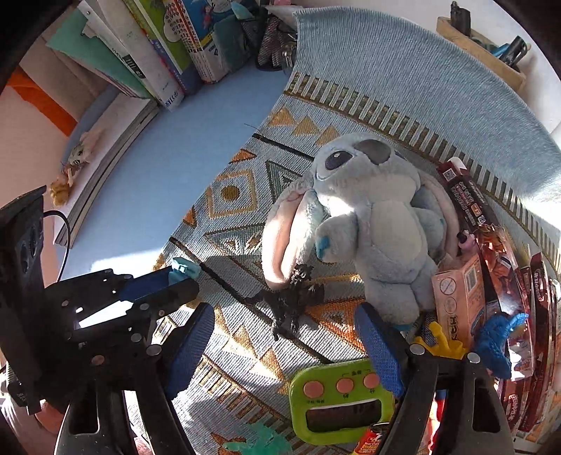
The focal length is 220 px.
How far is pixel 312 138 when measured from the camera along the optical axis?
0.166m

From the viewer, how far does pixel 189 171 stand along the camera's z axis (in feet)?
0.628

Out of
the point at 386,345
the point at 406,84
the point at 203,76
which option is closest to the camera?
the point at 386,345

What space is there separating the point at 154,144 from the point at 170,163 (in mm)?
65

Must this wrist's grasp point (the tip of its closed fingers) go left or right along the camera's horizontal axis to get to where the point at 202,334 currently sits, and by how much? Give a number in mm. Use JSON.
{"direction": "left", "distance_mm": 39}

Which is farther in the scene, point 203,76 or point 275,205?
point 203,76

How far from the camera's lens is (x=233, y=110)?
206 millimetres

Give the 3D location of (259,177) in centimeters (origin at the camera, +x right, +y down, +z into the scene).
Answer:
(-1.8, -5.8, 16.9)

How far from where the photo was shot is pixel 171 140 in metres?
0.218

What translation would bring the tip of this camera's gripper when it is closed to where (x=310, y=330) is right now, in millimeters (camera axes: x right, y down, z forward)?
(17, 17, 3)

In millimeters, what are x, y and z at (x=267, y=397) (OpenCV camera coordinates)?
(-10, 104, 125)

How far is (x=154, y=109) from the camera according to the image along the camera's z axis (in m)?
0.242

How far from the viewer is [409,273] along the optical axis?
0.307 ft

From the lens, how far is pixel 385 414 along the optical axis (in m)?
0.088

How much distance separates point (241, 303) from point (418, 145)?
0.616 ft

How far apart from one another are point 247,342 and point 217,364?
0.104 ft

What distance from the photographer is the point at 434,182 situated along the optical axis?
0.377ft

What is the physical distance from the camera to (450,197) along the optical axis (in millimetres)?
123

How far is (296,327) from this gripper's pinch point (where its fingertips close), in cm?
1.8

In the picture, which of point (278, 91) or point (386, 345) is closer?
point (386, 345)

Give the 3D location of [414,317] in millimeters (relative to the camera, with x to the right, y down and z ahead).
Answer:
(69, 37, 94)

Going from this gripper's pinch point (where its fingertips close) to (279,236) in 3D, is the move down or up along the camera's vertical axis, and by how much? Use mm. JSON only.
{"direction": "up", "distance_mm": 43}

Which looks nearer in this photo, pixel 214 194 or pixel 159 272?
pixel 159 272

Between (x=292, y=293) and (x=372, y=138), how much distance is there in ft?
0.343

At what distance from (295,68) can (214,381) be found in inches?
10.85

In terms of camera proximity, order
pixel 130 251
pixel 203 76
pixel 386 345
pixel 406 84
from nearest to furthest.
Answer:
pixel 386 345, pixel 406 84, pixel 130 251, pixel 203 76

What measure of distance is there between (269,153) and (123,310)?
206 millimetres
